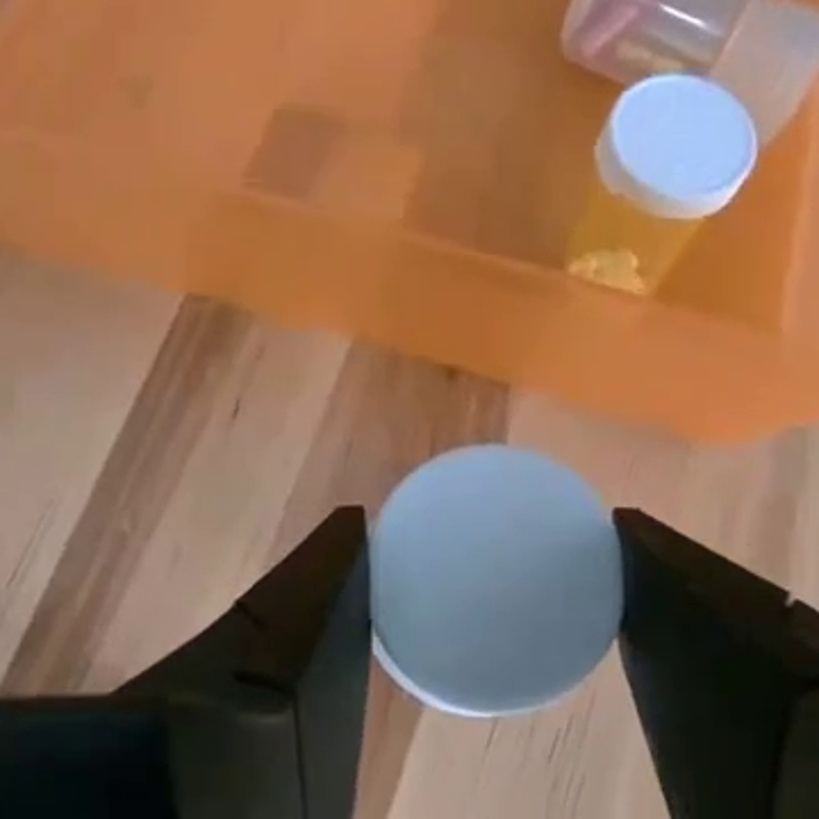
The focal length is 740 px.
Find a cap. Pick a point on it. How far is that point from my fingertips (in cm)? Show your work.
Where the fingertips would meet: pixel (500, 537), depth ≈ 10.9 cm
Cap: pixel (679, 137), depth ≈ 12.9 cm
Forward = object depth - fingertip depth = 12.9 - 10.9 = 2.0 cm
Right of the fingertips ≈ 3.3 cm
Down from the fingertips ≈ -6.7 cm
Distance = √(forward² + right² + down²) = √(2.0² + 3.3² + (-6.7)²) = 7.7 cm
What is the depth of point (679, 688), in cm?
7.9
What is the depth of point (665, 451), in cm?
17.7
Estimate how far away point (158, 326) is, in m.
0.18
